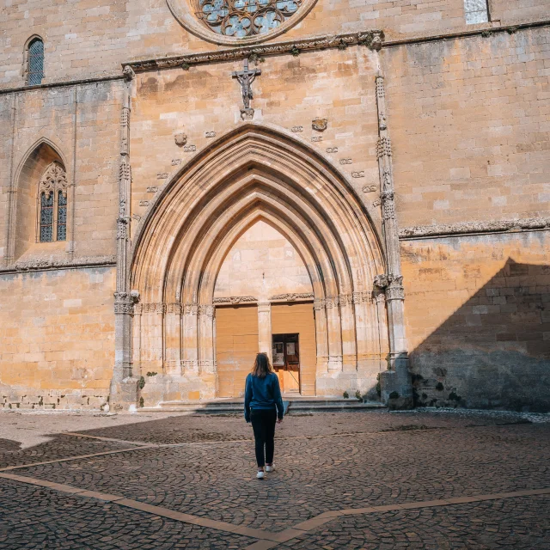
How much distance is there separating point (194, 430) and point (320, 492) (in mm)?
5200

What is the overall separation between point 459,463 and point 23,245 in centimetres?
1377

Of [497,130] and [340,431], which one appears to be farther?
[497,130]

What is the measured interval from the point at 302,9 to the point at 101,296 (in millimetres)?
9834

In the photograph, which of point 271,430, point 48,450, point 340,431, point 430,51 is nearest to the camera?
point 271,430

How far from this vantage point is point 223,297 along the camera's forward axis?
15867 millimetres

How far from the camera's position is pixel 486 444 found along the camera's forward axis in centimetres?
800

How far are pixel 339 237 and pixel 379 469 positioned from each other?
8664 mm

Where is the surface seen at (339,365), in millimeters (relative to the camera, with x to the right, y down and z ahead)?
(1715, 2396, 14359)

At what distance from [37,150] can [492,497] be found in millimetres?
15473

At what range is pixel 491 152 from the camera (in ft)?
45.1

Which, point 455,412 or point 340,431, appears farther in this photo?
point 455,412

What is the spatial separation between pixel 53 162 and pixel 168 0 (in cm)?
592

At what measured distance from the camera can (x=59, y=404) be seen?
14.6m

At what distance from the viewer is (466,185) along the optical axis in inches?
539

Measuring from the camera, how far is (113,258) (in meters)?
14.8

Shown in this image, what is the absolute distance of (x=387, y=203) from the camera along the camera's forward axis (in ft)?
44.6

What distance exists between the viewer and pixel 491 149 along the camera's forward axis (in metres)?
13.8

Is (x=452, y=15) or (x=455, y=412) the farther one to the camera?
(x=452, y=15)

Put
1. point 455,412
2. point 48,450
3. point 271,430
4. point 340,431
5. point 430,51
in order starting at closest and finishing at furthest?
1. point 271,430
2. point 48,450
3. point 340,431
4. point 455,412
5. point 430,51

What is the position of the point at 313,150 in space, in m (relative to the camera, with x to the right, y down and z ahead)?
(1.02, -3.30, 14.44)

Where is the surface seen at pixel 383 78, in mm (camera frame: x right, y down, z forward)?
(2918, -5272, 14586)

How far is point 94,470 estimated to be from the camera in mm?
6551
